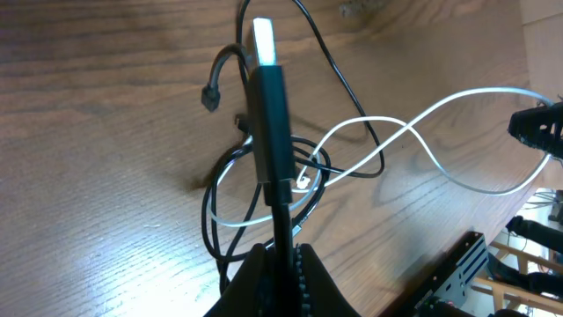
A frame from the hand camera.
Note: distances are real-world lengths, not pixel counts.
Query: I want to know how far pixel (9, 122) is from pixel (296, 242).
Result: 0.279 meters
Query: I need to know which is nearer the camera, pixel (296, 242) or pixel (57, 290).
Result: pixel (57, 290)
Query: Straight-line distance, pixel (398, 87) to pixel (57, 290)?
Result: 0.450 meters
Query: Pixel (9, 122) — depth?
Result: 0.203 meters
